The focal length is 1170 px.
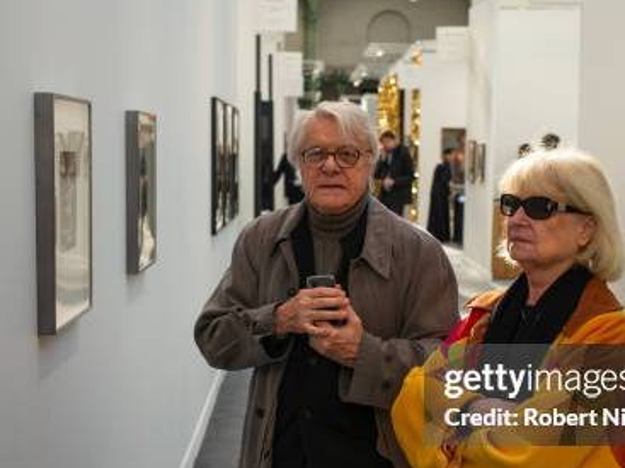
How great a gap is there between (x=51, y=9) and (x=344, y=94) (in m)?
44.3

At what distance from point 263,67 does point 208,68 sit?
1260 centimetres

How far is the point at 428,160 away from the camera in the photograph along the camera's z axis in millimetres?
24230

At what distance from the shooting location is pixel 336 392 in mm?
3081

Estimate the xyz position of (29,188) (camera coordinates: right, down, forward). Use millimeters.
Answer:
(-734, -119, 3052)

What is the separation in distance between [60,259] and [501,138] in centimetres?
1418

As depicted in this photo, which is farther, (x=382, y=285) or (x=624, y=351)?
(x=382, y=285)

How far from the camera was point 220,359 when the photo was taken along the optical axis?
10.3ft

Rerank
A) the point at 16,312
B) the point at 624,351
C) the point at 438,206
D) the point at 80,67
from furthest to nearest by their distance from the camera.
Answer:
the point at 438,206
the point at 80,67
the point at 16,312
the point at 624,351

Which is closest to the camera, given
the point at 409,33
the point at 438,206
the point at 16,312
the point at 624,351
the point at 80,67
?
the point at 624,351

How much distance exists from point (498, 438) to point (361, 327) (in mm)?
628

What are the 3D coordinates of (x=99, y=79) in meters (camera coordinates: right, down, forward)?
(-0.74, -0.54, 4.13)

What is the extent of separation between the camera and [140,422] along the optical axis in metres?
5.18

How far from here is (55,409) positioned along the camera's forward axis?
3.39m

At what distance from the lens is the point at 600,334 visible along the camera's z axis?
2.42 m

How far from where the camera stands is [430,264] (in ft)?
10.4

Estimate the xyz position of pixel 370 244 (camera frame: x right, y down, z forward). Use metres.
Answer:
(0.16, 0.03, 3.14)

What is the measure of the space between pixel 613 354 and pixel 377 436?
89 cm

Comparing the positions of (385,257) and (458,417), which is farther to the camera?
(385,257)

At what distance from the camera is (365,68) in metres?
43.0

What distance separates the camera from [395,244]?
319 cm

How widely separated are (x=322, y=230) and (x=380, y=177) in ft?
56.7

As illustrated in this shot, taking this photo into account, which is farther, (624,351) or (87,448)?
(87,448)
